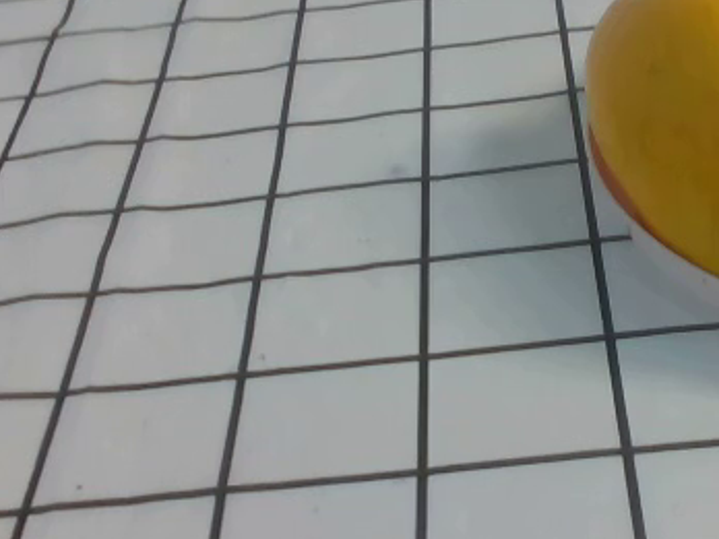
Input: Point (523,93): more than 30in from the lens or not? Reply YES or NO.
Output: NO
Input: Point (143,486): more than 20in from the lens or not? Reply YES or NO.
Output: NO
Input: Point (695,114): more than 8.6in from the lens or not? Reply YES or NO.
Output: YES
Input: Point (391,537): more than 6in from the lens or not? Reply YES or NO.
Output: YES
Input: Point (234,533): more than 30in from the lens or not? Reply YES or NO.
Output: NO
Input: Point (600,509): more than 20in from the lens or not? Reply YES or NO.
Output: NO
